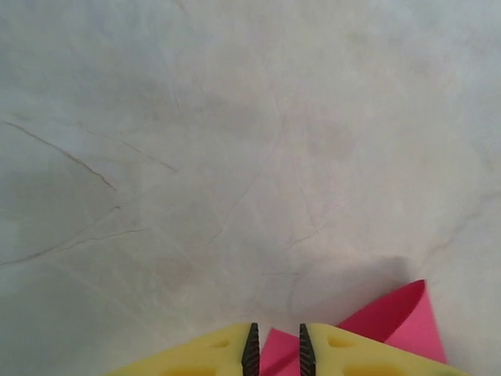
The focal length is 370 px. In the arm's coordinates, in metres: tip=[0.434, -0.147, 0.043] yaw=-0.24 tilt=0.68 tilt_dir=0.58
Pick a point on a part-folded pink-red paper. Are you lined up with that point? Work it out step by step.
Part-folded pink-red paper: pixel (399, 320)
Spot straight below the gripper: (238, 316)
Gap right in the picture ≈ 0.054 m
Gap up in the picture ≈ -0.006 m
Picture right, in the arm's axes = (cos(yaw), sin(yaw)) = (cos(-0.24), sin(-0.24)) = (0.971, -0.238)
Picture up, in the arm's axes = (-sin(yaw), cos(yaw)) = (0.238, 0.971)
Move = gap right × picture right + gap up × picture up = 0.054 × (0.971, -0.238) + (-0.006) × (0.238, 0.971) = (0.051, -0.019) m
New position = tip + move = (0.434, -0.147) + (0.051, -0.019) = (0.485, -0.166) m
Length of the move = √(0.051² + (-0.019)²) = 0.054 m
Lined up (within 0.02 m)? 0.054 ≥ 0.02, so no
